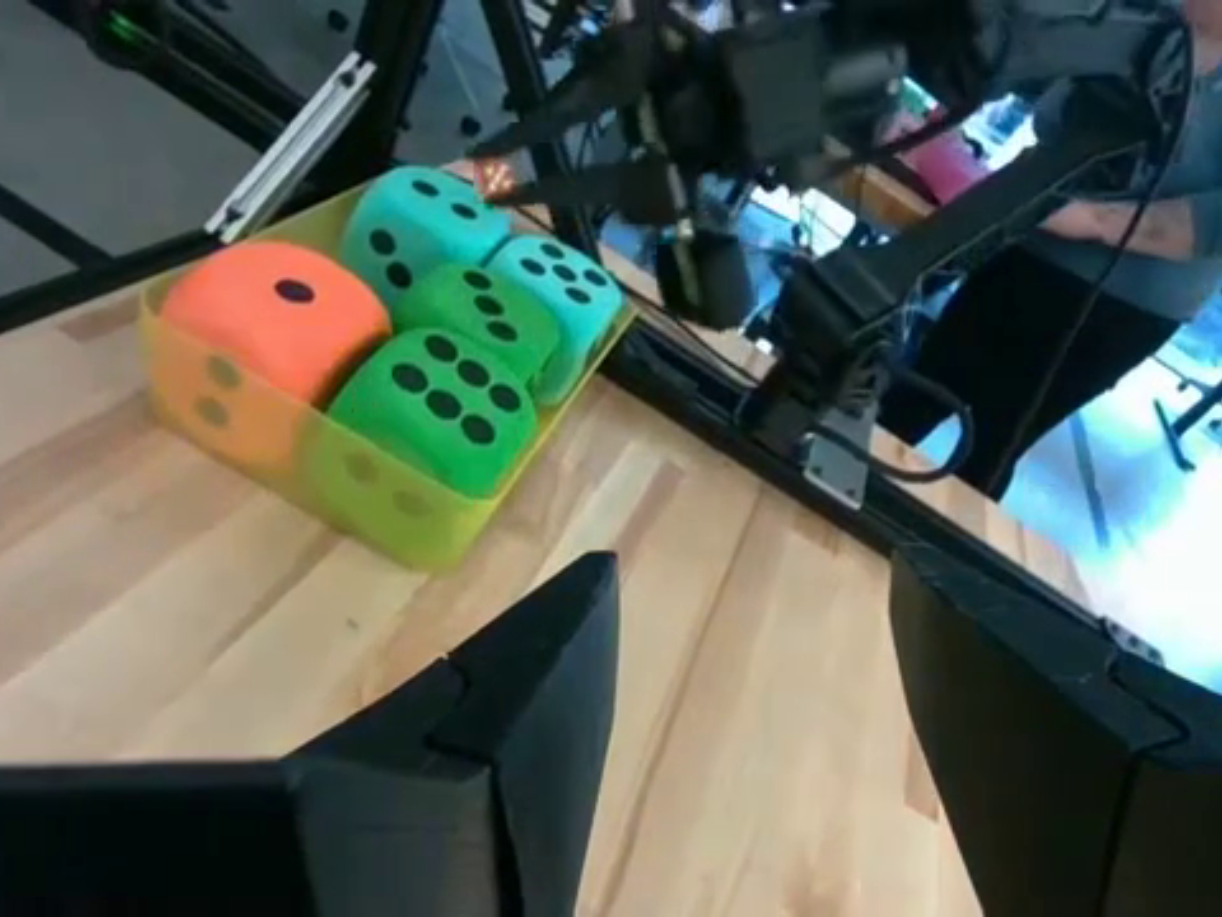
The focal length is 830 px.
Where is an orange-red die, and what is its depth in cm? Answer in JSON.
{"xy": [276, 322], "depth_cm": 36.6}
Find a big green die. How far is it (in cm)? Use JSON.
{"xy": [469, 304], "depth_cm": 44.5}
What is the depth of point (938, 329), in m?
1.501
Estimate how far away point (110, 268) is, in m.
0.452
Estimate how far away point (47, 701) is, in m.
0.293
